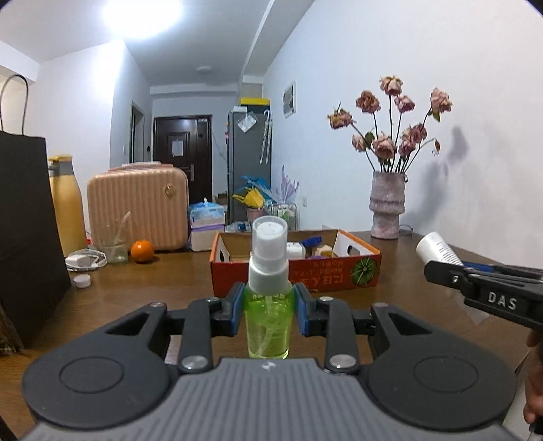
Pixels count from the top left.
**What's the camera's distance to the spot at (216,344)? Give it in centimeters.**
The camera is 30.5cm from the spot at (216,344).

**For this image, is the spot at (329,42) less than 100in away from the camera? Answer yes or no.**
yes

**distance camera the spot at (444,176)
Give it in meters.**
The camera is 0.763m from the spot at (444,176).

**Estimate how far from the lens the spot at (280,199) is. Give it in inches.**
Looks like 112.5in.

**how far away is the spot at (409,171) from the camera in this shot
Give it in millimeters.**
952mm or so.

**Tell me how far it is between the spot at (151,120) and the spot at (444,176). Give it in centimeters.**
Straight line: 479.9cm.

